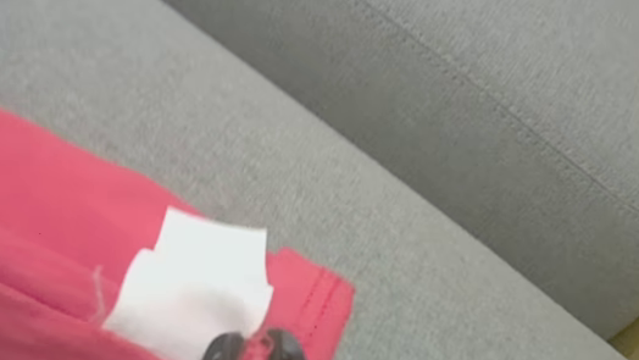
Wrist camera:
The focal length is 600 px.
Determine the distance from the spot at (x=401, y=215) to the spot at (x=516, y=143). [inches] That's roughly 7.3 in.
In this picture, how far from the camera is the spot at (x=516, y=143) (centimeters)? The depth is 42.3 cm.
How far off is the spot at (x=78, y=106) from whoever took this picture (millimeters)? The depth is 206 mm.
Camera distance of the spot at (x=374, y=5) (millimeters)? Looks like 422 mm.
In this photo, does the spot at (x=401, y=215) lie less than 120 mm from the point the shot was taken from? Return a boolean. false
